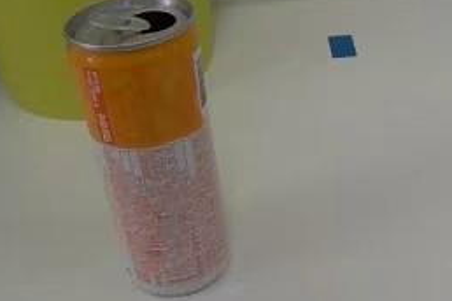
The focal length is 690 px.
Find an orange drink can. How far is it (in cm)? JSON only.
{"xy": [141, 79], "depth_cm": 25.6}
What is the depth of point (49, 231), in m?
0.38
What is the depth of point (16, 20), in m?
0.43
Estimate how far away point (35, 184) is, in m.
0.41
